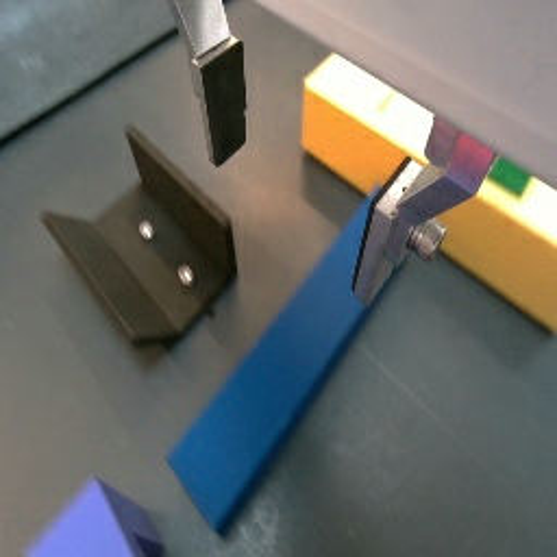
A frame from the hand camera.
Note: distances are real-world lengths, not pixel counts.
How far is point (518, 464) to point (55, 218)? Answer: around 335 millimetres
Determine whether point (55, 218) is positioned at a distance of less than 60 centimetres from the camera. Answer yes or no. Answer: yes
